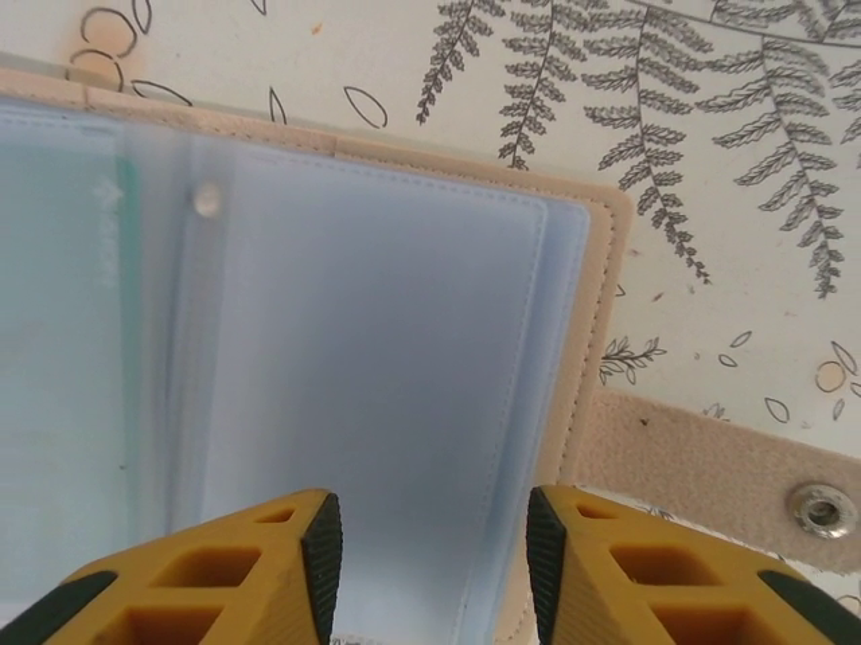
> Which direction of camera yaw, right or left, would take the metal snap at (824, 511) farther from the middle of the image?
Left.
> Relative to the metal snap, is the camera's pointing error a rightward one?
No.
